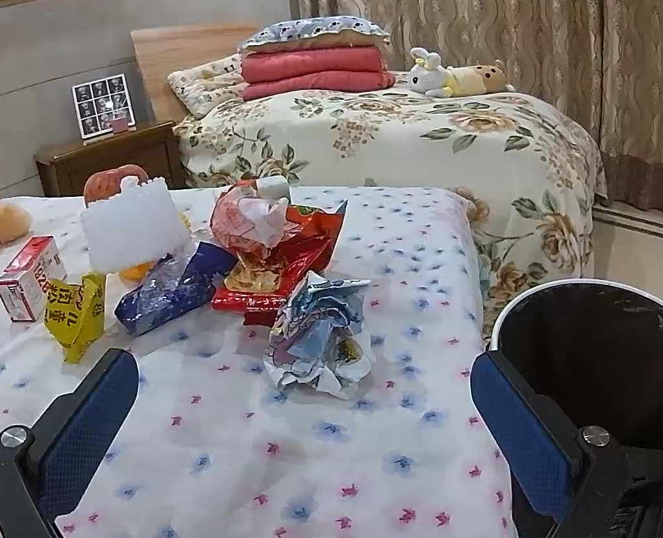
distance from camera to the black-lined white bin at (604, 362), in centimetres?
31.4 centimetres.

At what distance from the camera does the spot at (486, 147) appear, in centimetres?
84.1 centimetres.

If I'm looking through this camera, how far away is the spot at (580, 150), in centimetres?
99.1 centimetres.

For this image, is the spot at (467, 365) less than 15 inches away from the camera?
Yes.

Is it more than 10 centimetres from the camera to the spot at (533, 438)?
No.

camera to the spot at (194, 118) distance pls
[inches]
61.8 inches.

